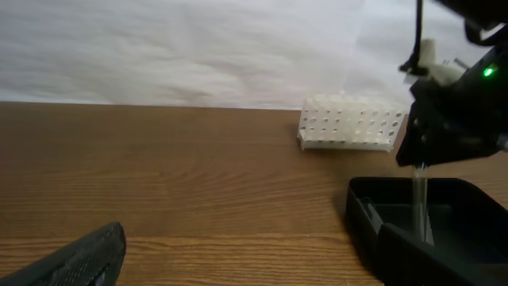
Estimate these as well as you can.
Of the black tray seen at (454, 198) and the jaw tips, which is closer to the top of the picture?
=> the black tray seen at (454, 198)
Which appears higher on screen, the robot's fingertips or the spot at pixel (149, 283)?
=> the robot's fingertips
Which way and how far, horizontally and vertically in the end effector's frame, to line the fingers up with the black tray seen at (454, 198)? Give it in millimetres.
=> 285 right, then 154 down
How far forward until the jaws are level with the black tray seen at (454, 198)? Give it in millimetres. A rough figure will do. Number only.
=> 226
